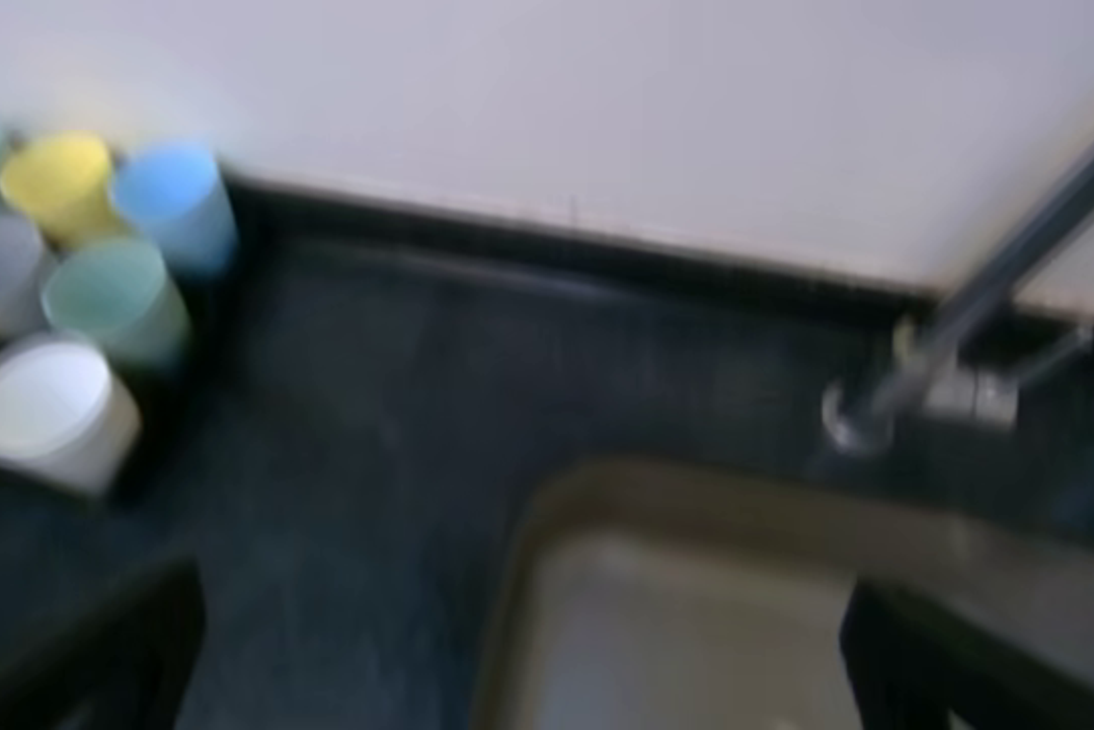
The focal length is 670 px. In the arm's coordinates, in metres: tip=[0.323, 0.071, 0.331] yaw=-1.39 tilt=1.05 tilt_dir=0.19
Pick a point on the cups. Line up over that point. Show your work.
Cups: pixel (51, 414)
Going straight down, the gripper lands at: (536, 723)
Offset right in the image ≈ -0.276 m
Offset up in the image ≈ 0.142 m
Image right, in the arm's axes = (cos(yaw), sin(yaw)) = (cos(-1.39), sin(-1.39)) = (0.180, -0.984)
Image up, in the arm's axes = (-sin(yaw), cos(yaw)) = (0.984, 0.180)
Move = offset right × image right + offset up × image up = -0.276 × (0.180, -0.984) + 0.142 × (0.984, 0.180) = (0.090, 0.297) m
Target = tip + move = (0.323, 0.071) + (0.090, 0.297) = (0.413, 0.368) m
Distance to move = √(0.090² + 0.297²) = 0.310 m
Lined up to begin with (within 0.02 m)? 0.310 ≥ 0.02, so no
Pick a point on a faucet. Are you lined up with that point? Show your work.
Faucet: pixel (973, 394)
Going straight down, the gripper lands at: (536, 723)
Offset right in the image ≈ 0.267 m
Offset up in the image ≈ 0.181 m
Image right, in the arm's axes = (cos(yaw), sin(yaw)) = (cos(-1.39), sin(-1.39)) = (0.180, -0.984)
Image up, in the arm's axes = (-sin(yaw), cos(yaw)) = (0.984, 0.180)
Move = offset right × image right + offset up × image up = 0.267 × (0.180, -0.984) + 0.181 × (0.984, 0.180) = (0.226, -0.230) m
Target = tip + move = (0.323, 0.071) + (0.226, -0.230) = (0.549, -0.159) m
Distance to move = √(0.226² + (-0.230)²) = 0.322 m
Lined up (within 0.02 m)? 0.322 ≥ 0.02, so no
